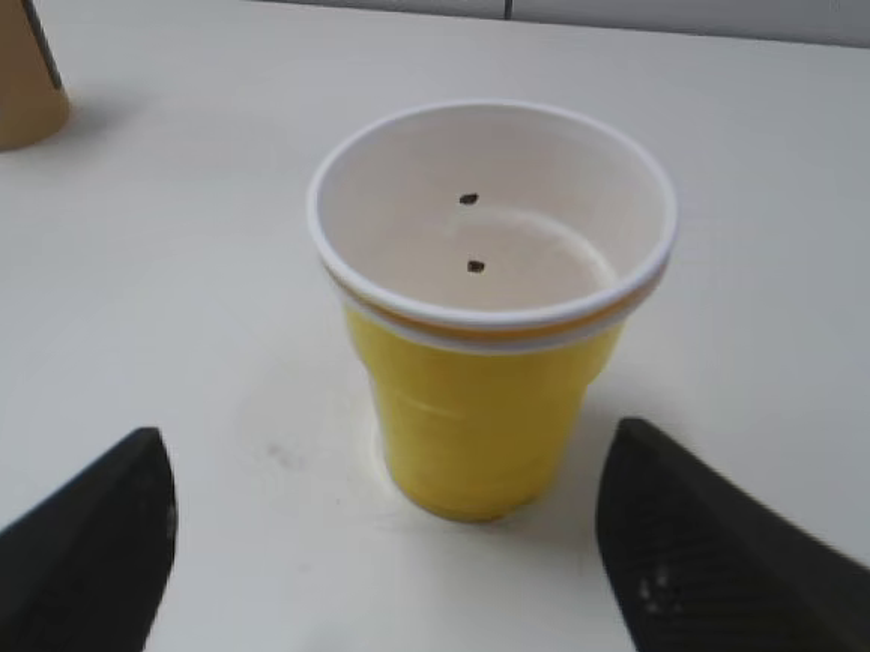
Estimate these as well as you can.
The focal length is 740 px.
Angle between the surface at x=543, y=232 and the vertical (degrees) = 34
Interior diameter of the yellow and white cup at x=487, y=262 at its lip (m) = 0.065
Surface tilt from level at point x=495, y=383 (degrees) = 80
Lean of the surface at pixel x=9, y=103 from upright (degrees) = 3
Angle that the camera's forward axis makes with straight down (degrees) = 44
